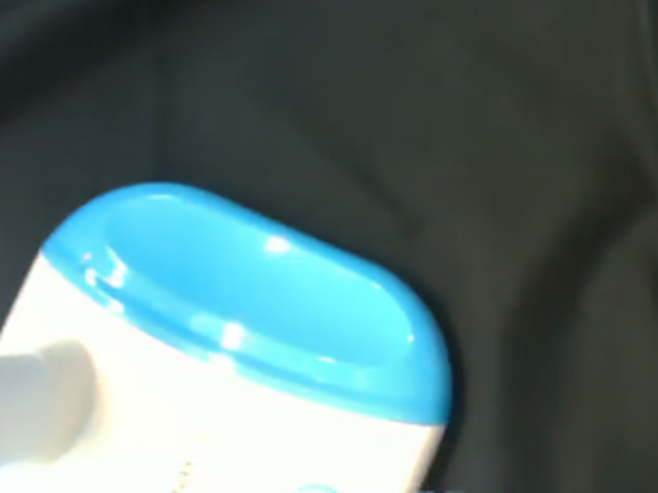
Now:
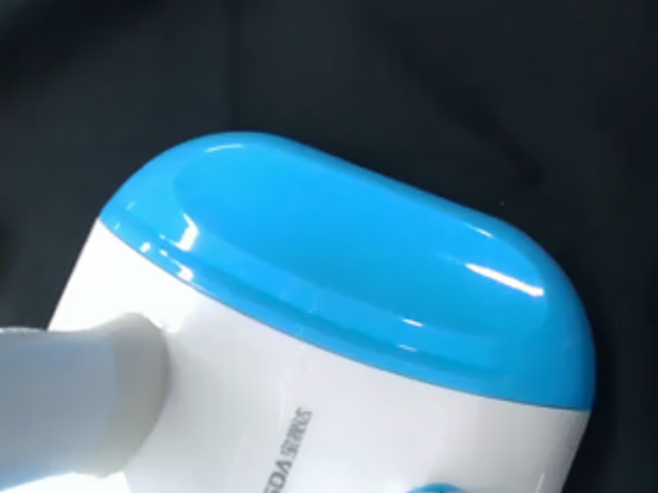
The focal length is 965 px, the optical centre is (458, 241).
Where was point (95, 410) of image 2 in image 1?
[35, 422]
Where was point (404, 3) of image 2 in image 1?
[309, 77]
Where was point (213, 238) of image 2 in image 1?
[139, 277]
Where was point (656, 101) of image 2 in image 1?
[515, 171]
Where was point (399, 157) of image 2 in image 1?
[300, 208]
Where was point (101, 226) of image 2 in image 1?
[43, 259]
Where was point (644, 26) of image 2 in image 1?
[507, 107]
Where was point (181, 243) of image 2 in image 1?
[111, 279]
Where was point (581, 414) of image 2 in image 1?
[438, 429]
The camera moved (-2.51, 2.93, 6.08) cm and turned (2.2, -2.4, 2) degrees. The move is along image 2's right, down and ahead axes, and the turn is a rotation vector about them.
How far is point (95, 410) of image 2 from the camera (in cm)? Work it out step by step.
In image 1: (35, 422)
Lens distortion: small
With the camera's turn undone = (35, 422) rotated by (-2.2, 2.4, -2) degrees = (86, 471)
Disparity in y = 471 − 410 = 61 px
Pixels from centre = 471 − 241 = 230 px
Depth = (focal length × move down − pixels from centre × move ahead) / disparity = (965 × 2.93 − 230 × 6.08) / 61 = (2827.45 − 1398.4) / 61 = 1429.05 / 61 = 23.4 cm
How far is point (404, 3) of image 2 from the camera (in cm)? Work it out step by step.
In image 1: (309, 77)
Lens distortion: small
With the camera's turn undone = (309, 77) rotated by (-2.2, 2.4, -2) degrees = (346, 120)
Disparity in y = 120 − 3 = 117 px
Pixels from centre = 120 − 241 = -121 px
Depth = (focal length × move down − pixels from centre × move ahead) / disparity = (965 × 2.93 − (-121) × 6.08) / 117 = (2827.45 − (-735.68)) / 117 = 3563.13 / 117 = 30.5 cm
